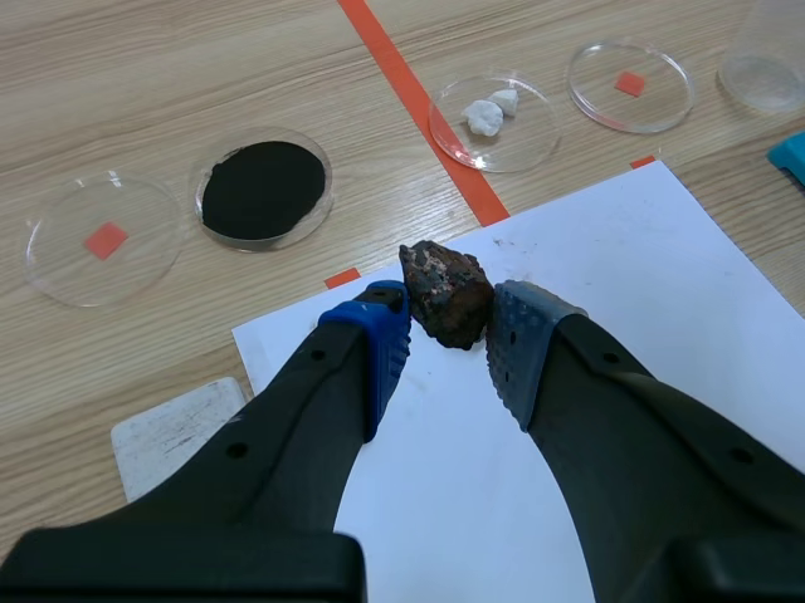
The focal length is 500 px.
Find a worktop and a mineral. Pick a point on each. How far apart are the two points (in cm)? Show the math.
Worktop: pixel (115, 102), depth ≈ 33.4 cm
Mineral: pixel (447, 295), depth ≈ 13.1 cm
Offset across the image ≈ 25.1 cm
Depth offset = 33.4 - 13.1 = 20.3 cm
Straight-line distance = √(offset across the image² + depth offset²) = √(25.1² + 20.3²) = 32.3 cm
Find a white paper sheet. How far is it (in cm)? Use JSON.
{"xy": [654, 251], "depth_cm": 29.5}
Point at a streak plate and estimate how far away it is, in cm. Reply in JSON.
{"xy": [177, 434], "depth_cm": 22.9}
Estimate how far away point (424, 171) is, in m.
0.315
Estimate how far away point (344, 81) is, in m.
0.348
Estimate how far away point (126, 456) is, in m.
0.224
